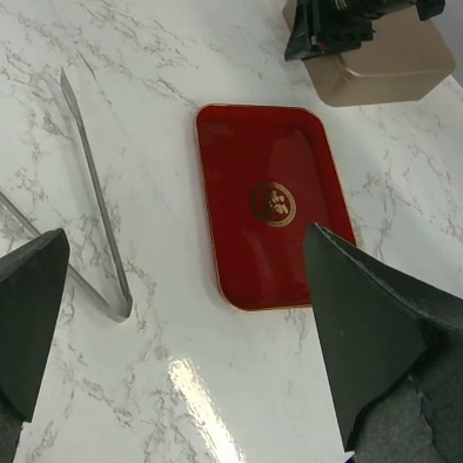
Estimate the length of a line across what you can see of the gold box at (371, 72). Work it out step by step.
Physical size: about 18.5 cm
Edge pixels: (321, 98), (442, 37)
Apparent size = sqrt((442 - 321)^2 + (98 - 37)^2) = 136 px
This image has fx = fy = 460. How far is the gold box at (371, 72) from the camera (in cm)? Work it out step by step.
Distance = focal length * physical size / apparent size = 460 * 18.5 / 136 = 62.6 cm
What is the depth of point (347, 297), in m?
0.108
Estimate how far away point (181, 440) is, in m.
0.396
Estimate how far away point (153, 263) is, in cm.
45.9
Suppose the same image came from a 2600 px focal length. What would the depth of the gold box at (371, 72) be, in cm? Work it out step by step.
Distance = focal length * physical size / apparent size = 2600 * 18.5 / 136 = 353.7 cm
